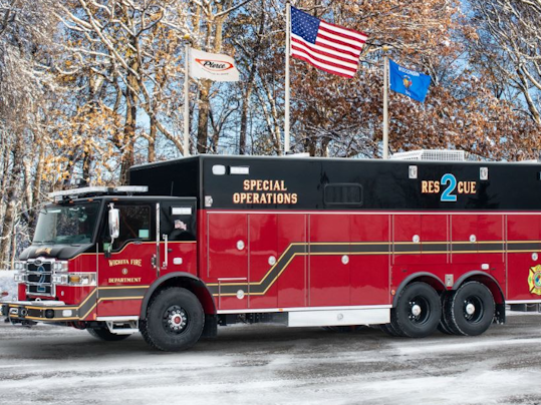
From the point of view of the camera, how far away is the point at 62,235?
44.3 feet

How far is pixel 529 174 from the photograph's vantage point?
53.0 feet

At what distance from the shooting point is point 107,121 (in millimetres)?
30575

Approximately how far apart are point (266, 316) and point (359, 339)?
2.02 metres

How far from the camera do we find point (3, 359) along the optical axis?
1267 centimetres

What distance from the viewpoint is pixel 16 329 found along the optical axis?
1662 centimetres

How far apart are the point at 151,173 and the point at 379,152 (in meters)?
20.1

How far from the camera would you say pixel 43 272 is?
519 inches

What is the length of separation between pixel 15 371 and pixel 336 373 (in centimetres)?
429

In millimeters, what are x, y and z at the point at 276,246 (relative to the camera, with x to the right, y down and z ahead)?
(98, 712, 14132)

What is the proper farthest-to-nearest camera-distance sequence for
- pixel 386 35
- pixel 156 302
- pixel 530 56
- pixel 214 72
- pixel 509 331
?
1. pixel 530 56
2. pixel 386 35
3. pixel 214 72
4. pixel 509 331
5. pixel 156 302

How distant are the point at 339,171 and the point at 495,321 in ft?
14.7

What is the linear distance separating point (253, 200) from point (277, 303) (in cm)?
171

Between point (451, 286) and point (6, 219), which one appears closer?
point (451, 286)

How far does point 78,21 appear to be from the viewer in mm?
28971

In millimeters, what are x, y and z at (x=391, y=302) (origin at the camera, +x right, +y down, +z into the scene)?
(2104, 1730, 15000)

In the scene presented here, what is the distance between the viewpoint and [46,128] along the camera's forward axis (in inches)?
1207

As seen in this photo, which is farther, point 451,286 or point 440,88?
point 440,88

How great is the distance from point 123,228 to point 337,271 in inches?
146

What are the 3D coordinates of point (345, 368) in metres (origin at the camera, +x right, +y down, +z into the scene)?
(1.04, 2.30, 11.97)

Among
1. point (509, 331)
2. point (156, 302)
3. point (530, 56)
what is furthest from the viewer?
point (530, 56)

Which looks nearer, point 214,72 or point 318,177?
point 318,177

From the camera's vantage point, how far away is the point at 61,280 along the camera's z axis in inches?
507
